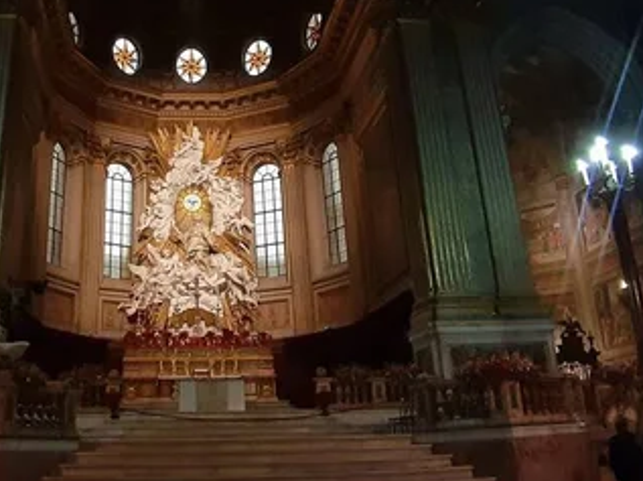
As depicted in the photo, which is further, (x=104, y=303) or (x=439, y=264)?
(x=104, y=303)

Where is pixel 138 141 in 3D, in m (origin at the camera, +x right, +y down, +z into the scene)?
(-6.96, -3.78, 25.34)

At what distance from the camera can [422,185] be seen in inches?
670

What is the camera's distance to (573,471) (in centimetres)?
1178

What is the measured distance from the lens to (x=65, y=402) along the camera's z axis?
10.1 metres

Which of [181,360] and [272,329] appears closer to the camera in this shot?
[181,360]

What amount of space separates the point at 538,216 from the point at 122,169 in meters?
15.9

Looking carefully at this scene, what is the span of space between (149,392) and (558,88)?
733 inches

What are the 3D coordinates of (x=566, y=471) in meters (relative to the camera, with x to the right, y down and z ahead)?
(3.67, 3.49, 11.72)

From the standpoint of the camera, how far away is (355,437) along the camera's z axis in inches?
465

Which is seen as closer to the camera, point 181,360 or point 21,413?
point 21,413

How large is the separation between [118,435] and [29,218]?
33.3ft

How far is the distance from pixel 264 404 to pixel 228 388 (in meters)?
2.31

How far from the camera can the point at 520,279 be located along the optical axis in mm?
16687

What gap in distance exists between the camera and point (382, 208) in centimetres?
2184

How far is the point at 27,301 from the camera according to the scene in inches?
697

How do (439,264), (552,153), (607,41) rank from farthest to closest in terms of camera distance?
(552,153)
(607,41)
(439,264)

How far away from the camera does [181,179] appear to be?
818 inches

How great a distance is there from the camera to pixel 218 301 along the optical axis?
63.2 feet

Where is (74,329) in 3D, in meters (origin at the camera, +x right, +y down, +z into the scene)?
(-8.15, 2.95, 22.11)

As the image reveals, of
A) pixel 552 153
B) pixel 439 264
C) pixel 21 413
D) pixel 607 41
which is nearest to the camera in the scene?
pixel 21 413

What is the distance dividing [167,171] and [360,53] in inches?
290

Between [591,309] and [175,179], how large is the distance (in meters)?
15.3
